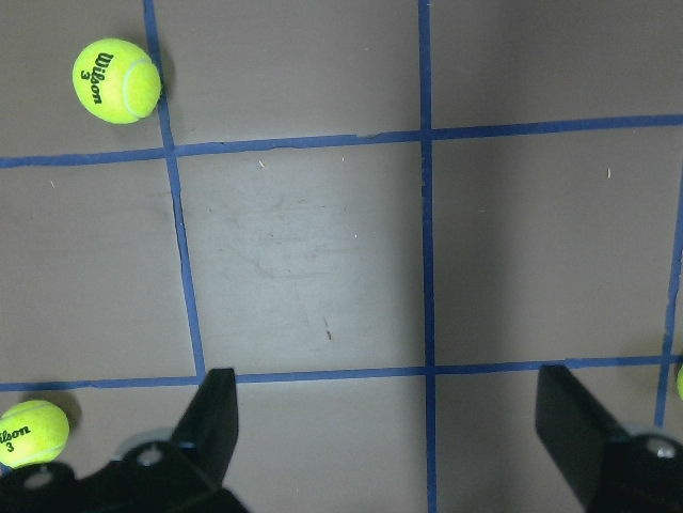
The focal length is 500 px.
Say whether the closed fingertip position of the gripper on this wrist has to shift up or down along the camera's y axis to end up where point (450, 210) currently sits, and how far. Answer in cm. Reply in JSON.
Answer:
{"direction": "up", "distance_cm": 8.2}

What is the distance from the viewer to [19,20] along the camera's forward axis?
17.51 inches

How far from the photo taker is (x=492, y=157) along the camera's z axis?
1.528 ft

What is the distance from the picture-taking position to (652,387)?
52.2cm

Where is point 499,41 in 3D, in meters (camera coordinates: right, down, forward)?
(0.132, -0.188, 0.439)

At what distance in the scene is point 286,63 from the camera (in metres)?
0.449

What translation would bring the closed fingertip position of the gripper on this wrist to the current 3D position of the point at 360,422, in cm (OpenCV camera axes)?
(-0.1, 14.4, 38.4)

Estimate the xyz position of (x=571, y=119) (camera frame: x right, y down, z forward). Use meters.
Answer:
(0.202, -0.124, 0.455)

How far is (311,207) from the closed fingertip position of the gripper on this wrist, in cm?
33.8

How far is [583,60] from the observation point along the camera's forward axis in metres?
0.441

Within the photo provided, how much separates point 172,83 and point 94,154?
103 millimetres

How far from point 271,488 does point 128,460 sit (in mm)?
524

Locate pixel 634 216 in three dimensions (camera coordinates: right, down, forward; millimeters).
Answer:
(271, -37, 476)

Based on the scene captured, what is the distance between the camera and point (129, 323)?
519mm

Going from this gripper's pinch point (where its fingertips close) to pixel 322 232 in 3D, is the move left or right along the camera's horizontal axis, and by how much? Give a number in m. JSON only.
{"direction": "left", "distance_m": 0.038}

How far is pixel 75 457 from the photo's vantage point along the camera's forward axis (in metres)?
0.563

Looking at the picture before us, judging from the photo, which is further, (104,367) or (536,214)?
(104,367)

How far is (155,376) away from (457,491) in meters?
0.358

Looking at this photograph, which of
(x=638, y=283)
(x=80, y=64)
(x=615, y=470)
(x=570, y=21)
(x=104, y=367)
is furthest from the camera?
(x=104, y=367)

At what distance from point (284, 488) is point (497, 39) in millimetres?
516

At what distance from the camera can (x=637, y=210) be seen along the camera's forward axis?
0.475m

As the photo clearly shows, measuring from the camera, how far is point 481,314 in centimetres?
50.7

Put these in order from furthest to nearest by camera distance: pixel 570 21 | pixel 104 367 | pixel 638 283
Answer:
pixel 104 367, pixel 638 283, pixel 570 21

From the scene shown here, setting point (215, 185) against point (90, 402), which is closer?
point (215, 185)

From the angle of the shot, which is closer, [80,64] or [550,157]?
[80,64]

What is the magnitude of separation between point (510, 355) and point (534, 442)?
4.33 inches

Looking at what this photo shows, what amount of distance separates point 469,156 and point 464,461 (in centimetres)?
33.1
